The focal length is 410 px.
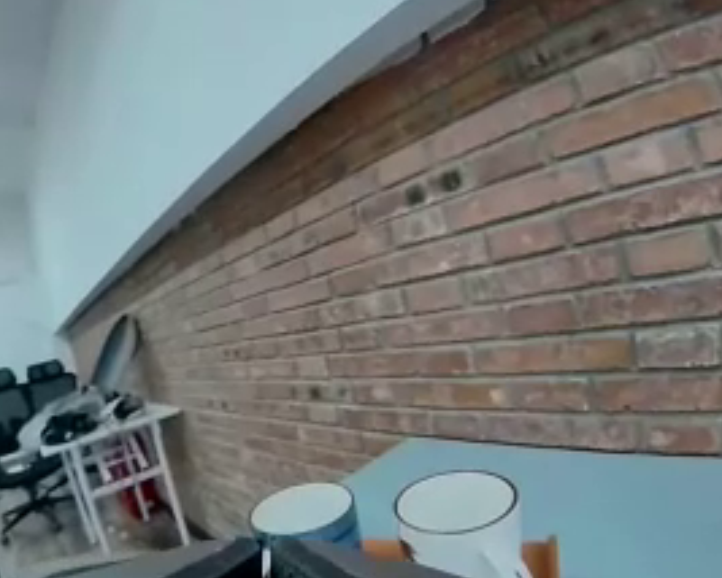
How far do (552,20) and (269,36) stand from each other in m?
0.464

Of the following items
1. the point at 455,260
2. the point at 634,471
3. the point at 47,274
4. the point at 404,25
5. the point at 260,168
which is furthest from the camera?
the point at 47,274

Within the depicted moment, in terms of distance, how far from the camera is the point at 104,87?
130.5 cm

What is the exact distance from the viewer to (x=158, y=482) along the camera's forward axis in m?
2.057

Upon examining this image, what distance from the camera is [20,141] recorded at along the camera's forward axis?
8.956 feet

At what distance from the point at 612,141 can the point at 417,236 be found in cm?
33.2

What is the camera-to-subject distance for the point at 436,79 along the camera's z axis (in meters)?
0.651

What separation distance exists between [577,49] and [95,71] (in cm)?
168.3

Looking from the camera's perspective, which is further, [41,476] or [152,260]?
[41,476]

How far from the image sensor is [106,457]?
134.7 cm

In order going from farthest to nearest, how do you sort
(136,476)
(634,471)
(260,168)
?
1. (136,476)
2. (260,168)
3. (634,471)

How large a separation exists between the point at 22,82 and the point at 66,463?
8.727 ft

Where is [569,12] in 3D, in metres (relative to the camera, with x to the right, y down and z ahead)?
(0.294, -0.373, 0.503)

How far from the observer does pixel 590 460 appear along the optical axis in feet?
1.774

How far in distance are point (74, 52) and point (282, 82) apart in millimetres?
1683

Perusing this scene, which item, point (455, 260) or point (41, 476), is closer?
point (455, 260)

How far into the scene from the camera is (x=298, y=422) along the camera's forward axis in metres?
1.023

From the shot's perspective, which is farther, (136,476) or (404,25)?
(136,476)

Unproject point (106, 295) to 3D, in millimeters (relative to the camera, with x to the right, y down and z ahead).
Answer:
(-1490, 10, 2119)

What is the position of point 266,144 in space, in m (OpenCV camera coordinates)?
(-0.195, -0.319, 0.862)

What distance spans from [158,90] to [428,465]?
1138 millimetres

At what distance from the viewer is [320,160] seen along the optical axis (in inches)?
33.24

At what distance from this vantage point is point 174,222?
1212 mm
